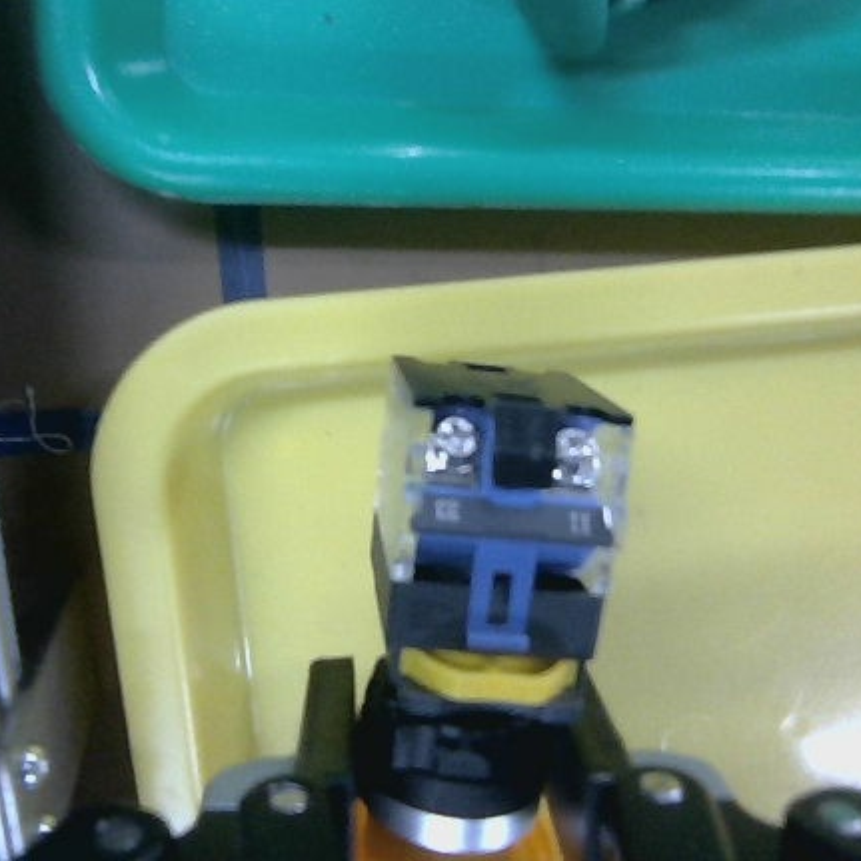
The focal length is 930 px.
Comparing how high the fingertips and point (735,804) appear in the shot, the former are higher.
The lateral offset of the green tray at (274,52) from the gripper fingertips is 3.4 cm left.
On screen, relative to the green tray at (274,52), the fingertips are lower.
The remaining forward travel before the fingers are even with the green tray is 5.1 cm.
